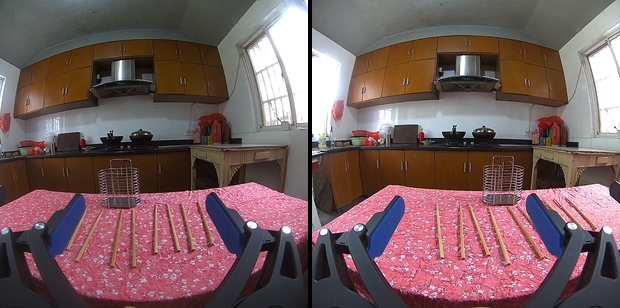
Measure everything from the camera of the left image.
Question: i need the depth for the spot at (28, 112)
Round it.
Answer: It's 161 centimetres away.

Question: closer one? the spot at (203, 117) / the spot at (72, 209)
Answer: The closer one is the spot at (72, 209).

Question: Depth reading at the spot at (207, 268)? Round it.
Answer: That's 19 centimetres.

